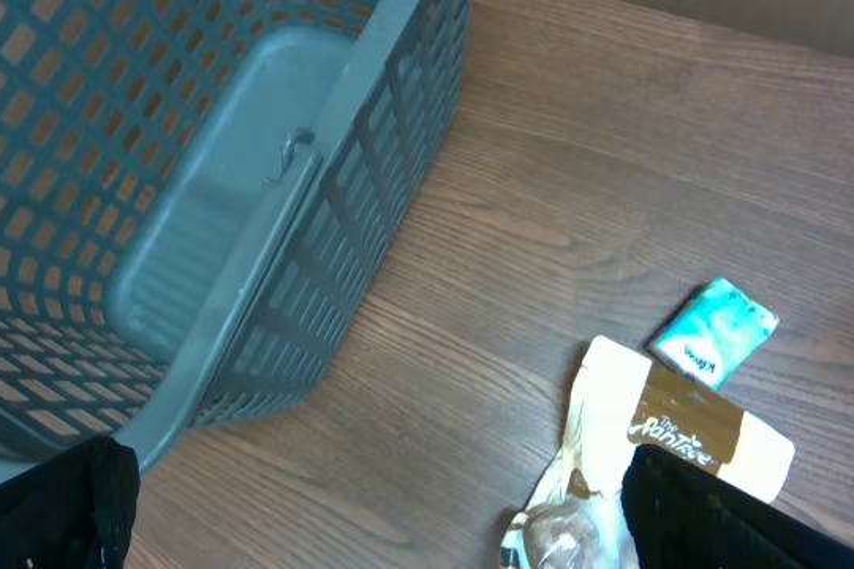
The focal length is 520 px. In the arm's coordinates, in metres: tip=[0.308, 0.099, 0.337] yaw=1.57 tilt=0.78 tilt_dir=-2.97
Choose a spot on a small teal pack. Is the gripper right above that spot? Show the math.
Small teal pack: pixel (723, 324)
Where the gripper would land: (442, 454)
Gap right in the picture ≈ 0.211 m
Gap up in the picture ≈ 0.093 m
Picture right, in the arm's axes = (cos(yaw), sin(yaw)) = (cos(1.57), sin(1.57)) = (0.001, 1.000)
Picture up, in the arm's axes = (-sin(yaw), cos(yaw)) = (-1.000, 0.001)
Move = gap right × picture right + gap up × picture up = 0.211 × (0.001, 1.000) + 0.093 × (-1.000, 0.001) = (-0.093, 0.211) m
Target = tip + move = (0.308, 0.099) + (-0.093, 0.211) = (0.215, 0.310) m
Distance to move = √((-0.093)² + 0.211²) = 0.231 m
Lined up (within 0.02 m)? 0.231 ≥ 0.02, so no
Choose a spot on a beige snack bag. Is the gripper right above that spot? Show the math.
Beige snack bag: pixel (638, 405)
Where the gripper would land: (442, 454)
Gap right in the picture ≈ 0.140 m
Gap up in the picture ≈ 0.034 m
Picture right, in the arm's axes = (cos(yaw), sin(yaw)) = (cos(1.57), sin(1.57)) = (0.001, 1.000)
Picture up, in the arm's axes = (-sin(yaw), cos(yaw)) = (-1.000, 0.001)
Move = gap right × picture right + gap up × picture up = 0.140 × (0.001, 1.000) + 0.034 × (-1.000, 0.001) = (-0.034, 0.140) m
Target = tip + move = (0.308, 0.099) + (-0.034, 0.140) = (0.274, 0.239) m
Distance to move = √((-0.034)² + 0.140²) = 0.144 m
Lined up (within 0.02 m)? 0.144 ≥ 0.02, so no
